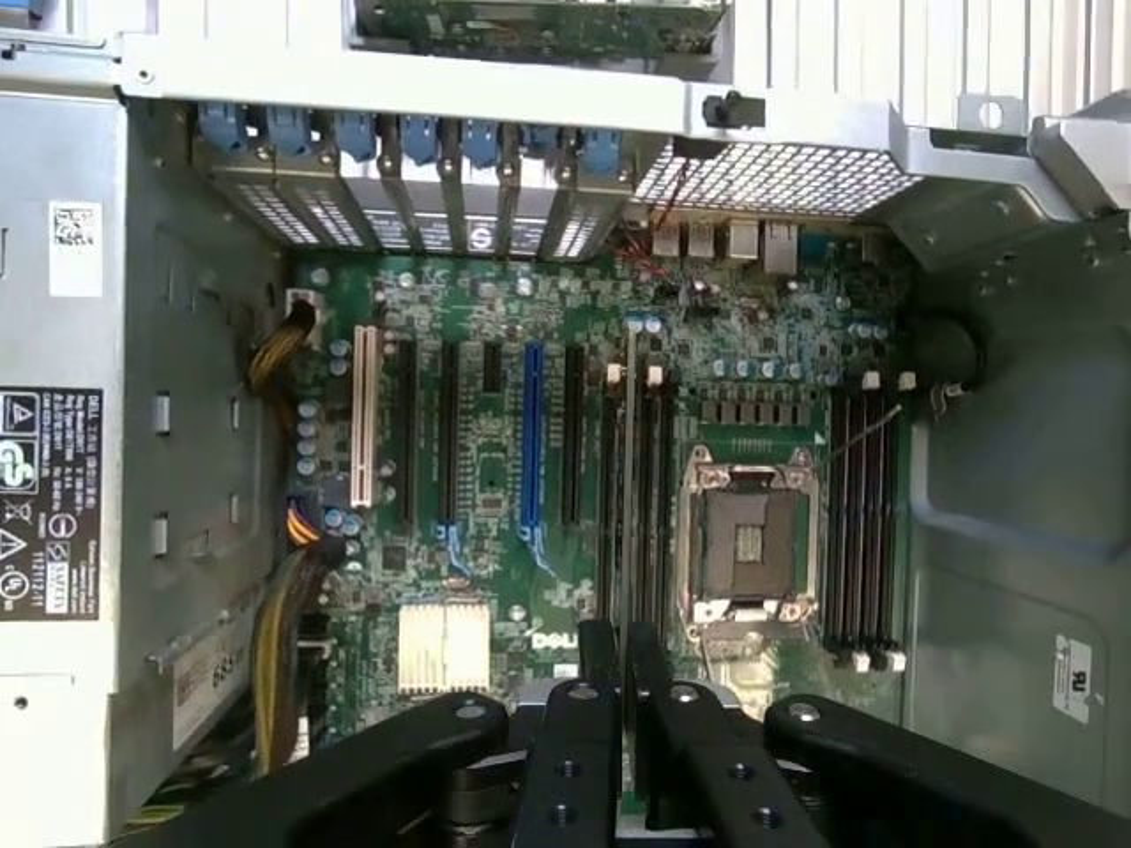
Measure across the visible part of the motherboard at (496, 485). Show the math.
Real size ≈ 28.2 cm
Edge pixels: (288, 492), (836, 474)
Size in the image = √((836 − 288)² + (492 − 474)²) = 548 px
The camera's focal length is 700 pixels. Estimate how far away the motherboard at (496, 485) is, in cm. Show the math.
Depth = focal length × real size ÷ size in the image = 700 × 28.2 ÷ 548 = 36.0 cm
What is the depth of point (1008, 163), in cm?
23.6
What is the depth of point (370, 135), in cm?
22.3
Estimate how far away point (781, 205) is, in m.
0.314
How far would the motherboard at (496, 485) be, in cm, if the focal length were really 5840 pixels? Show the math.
Depth = focal length × real size ÷ size in the image = 5840 × 28.2 ÷ 548 = 300.5 cm
